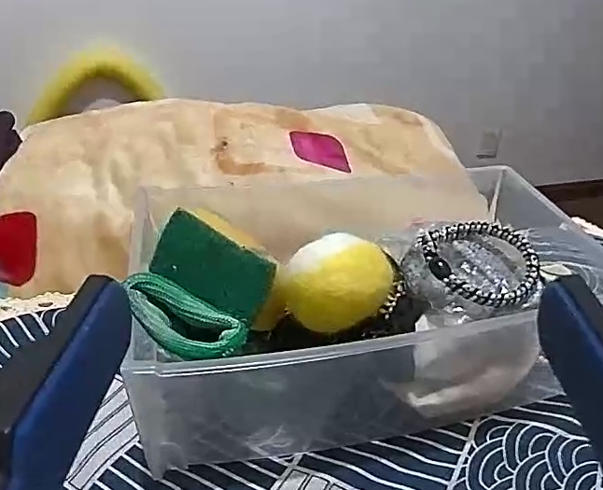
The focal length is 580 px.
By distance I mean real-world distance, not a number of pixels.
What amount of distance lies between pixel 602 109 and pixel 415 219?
2080 mm

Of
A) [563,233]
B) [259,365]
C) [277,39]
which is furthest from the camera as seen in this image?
[277,39]

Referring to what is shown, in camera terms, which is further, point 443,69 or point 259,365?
point 443,69

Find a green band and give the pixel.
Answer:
(186, 319)

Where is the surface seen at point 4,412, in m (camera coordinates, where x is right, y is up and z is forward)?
(-0.045, -0.027, 0.077)

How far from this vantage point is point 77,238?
629 mm

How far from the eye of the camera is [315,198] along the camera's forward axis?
0.38 meters

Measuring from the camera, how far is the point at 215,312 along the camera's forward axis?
0.24 metres

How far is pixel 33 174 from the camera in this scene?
2.236 feet

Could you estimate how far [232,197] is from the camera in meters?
0.36

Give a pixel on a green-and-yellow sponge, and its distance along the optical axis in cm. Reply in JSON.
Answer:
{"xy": [208, 261], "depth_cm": 26.1}

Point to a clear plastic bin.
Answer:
[297,403]

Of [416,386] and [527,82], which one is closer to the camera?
[416,386]

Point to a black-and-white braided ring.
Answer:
[476,266]

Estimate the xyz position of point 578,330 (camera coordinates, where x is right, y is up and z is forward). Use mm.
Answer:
(49, -17, 95)

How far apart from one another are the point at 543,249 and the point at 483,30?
160.5cm

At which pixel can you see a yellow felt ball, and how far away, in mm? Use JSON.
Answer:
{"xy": [335, 282], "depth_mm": 241}

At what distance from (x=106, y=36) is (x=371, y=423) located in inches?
56.40

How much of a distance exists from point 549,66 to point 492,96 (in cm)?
26.8

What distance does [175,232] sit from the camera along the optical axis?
266mm

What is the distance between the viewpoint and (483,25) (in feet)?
5.64

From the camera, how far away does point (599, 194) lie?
2.28 meters
